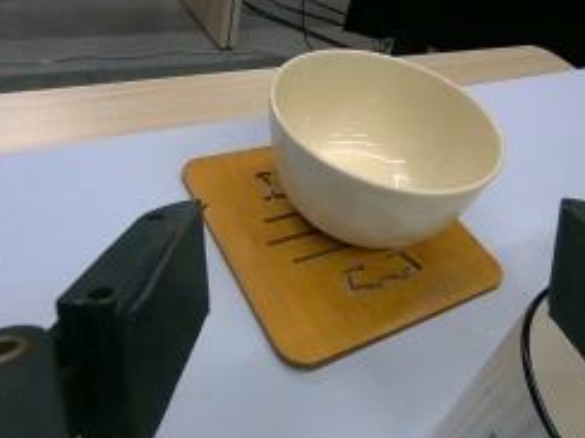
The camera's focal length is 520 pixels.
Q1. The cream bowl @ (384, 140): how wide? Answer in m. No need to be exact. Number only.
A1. 0.11

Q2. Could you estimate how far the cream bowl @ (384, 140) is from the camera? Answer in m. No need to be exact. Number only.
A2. 0.31

